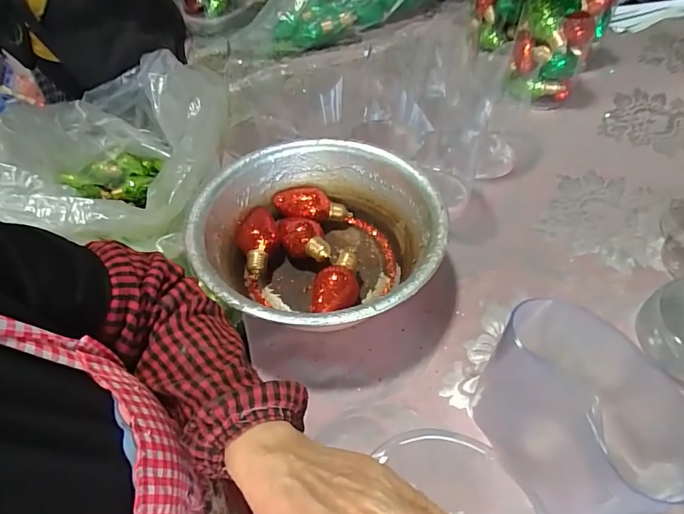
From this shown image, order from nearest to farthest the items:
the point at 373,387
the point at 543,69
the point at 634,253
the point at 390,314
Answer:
the point at 373,387
the point at 390,314
the point at 634,253
the point at 543,69

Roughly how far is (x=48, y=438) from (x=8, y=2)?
105.2cm

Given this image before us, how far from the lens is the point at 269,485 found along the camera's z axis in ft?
0.832

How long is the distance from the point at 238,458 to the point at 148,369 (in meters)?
0.104

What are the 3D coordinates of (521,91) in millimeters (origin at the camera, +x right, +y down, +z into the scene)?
(324, -299, 816)

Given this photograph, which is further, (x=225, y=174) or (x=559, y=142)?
(x=559, y=142)

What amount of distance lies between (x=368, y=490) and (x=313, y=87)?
777 mm

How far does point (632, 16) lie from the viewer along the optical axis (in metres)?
1.048

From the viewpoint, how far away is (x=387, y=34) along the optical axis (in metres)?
1.023

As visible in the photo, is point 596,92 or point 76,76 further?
point 76,76

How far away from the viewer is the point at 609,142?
76.9 centimetres

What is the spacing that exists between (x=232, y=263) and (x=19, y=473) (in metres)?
0.382

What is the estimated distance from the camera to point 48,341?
0.241 m

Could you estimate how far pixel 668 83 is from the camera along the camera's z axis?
87.4 centimetres

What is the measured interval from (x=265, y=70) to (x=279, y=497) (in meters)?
0.815

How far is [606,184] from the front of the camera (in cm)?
69.1

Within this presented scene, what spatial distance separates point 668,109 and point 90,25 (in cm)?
114.6

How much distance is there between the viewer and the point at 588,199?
666mm

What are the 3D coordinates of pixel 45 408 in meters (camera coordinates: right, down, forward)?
(-0.140, 0.071, 0.206)

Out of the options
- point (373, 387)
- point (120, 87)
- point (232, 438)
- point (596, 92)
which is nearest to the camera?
point (232, 438)

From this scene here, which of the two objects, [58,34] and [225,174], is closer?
[225,174]

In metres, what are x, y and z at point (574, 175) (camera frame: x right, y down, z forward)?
(0.361, -0.126, 0.700)

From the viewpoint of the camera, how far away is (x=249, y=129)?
806 mm
